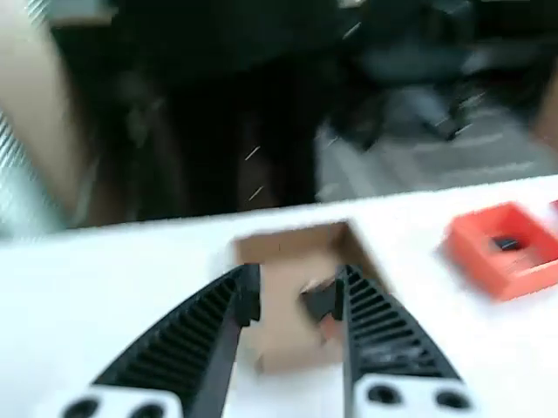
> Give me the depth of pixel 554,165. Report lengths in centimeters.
164
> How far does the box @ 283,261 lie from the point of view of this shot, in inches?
19
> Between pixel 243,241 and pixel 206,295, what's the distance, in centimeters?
34
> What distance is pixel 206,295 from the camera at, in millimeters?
111
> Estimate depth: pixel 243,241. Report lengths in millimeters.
451
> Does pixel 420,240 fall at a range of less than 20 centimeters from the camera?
No.
